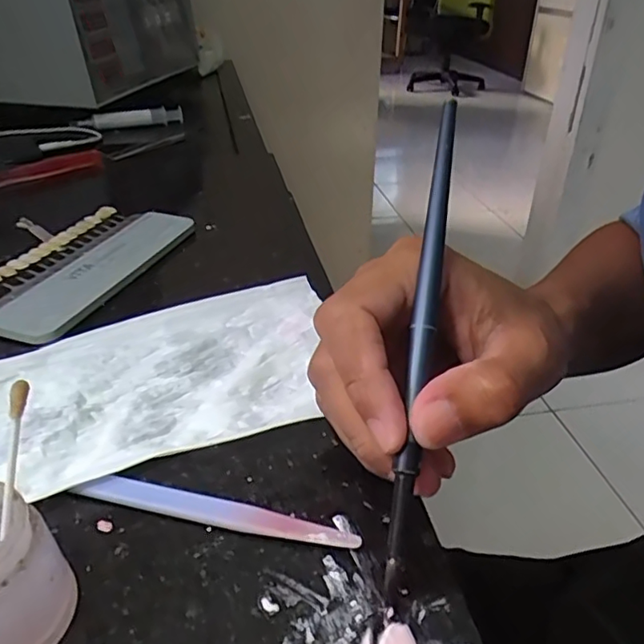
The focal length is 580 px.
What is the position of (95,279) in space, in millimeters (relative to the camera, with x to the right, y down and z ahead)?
(-125, -23, 319)

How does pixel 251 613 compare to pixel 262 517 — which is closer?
pixel 251 613

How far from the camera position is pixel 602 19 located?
129.2cm

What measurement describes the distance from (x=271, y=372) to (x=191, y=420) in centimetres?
4.2

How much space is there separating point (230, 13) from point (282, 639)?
1.056 metres

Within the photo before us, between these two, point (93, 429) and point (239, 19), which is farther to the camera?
point (239, 19)

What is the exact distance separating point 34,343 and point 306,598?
0.593 ft

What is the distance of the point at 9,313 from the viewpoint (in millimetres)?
285

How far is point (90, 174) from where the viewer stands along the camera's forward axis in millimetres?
503

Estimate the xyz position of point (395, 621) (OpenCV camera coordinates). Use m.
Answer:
(0.021, 0.085, 0.164)

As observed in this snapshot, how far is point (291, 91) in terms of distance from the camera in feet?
4.012

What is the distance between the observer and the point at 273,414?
0.233 m

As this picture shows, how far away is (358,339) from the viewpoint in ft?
0.578

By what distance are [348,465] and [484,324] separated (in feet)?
0.234

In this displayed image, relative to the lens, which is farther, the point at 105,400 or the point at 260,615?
the point at 105,400

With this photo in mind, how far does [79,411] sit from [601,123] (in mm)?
1517

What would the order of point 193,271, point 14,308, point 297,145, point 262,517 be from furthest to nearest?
point 297,145
point 193,271
point 14,308
point 262,517

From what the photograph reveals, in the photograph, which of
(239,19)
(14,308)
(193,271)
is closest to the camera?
(14,308)

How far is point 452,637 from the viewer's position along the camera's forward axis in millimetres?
161

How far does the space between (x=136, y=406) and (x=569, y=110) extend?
1480mm

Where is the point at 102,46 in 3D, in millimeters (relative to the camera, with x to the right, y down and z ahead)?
(-247, -310, 652)

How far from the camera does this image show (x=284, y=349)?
0.874 ft

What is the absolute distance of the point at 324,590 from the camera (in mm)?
173
